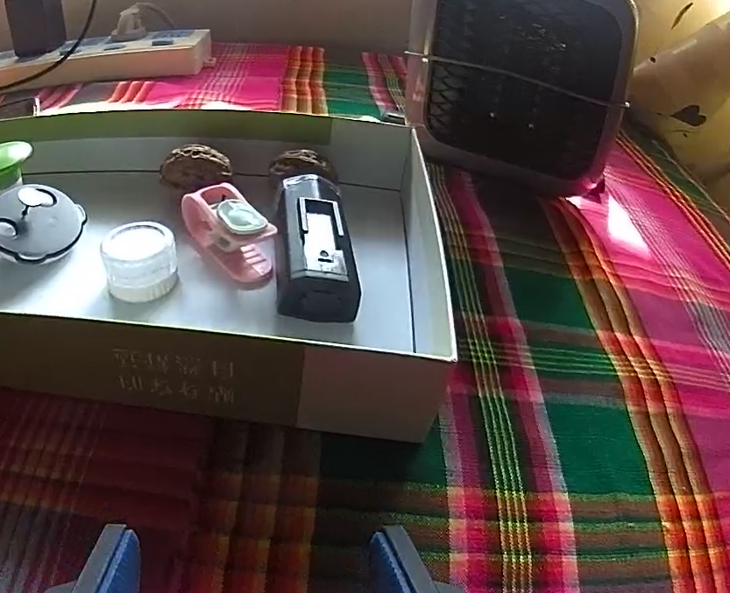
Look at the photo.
farther from camera (point (260, 88) vs point (85, 27)) ... point (85, 27)
distance camera to point (351, 100) ... 376 mm
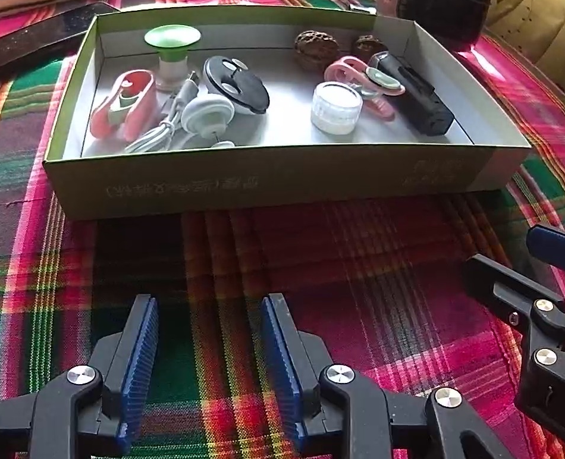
farther from camera (point (454, 241) vs point (277, 75)) ... point (277, 75)
distance camera to point (9, 176) ... 147 mm
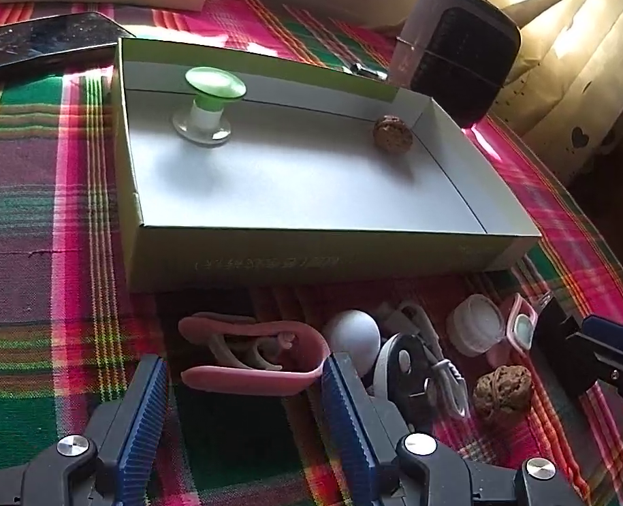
farther from camera (point (434, 48) vs point (50, 479)) ... point (434, 48)
distance camera to point (186, 144) ... 206 mm
